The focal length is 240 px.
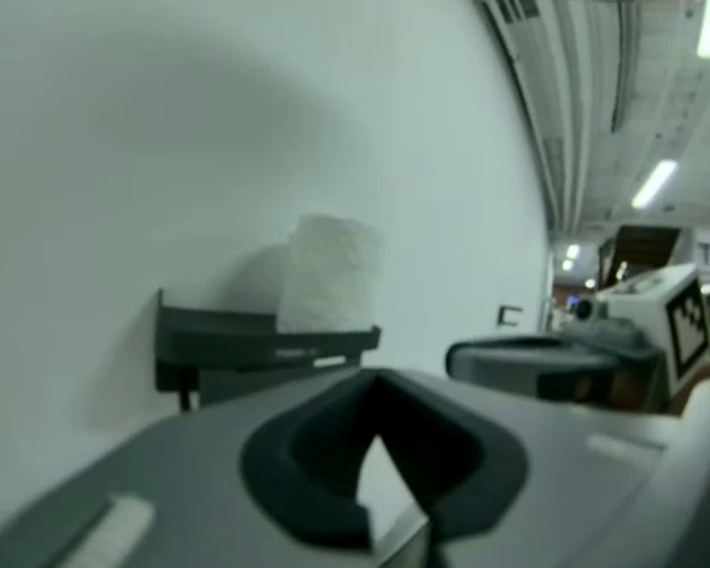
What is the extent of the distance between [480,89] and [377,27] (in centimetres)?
56.5

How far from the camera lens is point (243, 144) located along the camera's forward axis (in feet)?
0.651

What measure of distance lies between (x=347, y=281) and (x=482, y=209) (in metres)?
0.651

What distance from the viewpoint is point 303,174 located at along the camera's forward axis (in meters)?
0.249

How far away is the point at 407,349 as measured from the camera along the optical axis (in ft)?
1.487

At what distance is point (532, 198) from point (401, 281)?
179.8cm

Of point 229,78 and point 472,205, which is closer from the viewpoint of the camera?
point 229,78

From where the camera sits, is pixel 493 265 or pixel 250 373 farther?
pixel 493 265

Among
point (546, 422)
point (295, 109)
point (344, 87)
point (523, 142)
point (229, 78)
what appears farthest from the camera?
point (523, 142)

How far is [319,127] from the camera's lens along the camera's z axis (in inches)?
9.75

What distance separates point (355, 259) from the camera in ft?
0.611

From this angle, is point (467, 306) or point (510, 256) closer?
point (467, 306)

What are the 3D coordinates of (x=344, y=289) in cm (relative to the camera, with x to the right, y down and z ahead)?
(-0.8, 0.4, 18.7)

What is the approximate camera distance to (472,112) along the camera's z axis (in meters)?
0.551

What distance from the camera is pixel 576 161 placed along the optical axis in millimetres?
1507

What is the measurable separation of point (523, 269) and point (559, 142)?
1293 millimetres

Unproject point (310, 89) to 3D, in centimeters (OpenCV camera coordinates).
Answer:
(-5.9, -23.0, 22.7)

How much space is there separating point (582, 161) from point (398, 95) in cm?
231.4

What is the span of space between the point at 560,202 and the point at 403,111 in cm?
338.1

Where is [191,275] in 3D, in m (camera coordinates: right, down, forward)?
(-0.146, -0.004, 0.193)

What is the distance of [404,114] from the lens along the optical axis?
1.135 ft

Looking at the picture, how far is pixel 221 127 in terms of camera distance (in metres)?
0.180

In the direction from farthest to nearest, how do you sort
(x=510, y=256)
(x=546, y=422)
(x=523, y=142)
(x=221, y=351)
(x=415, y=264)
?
(x=523, y=142)
(x=510, y=256)
(x=415, y=264)
(x=221, y=351)
(x=546, y=422)
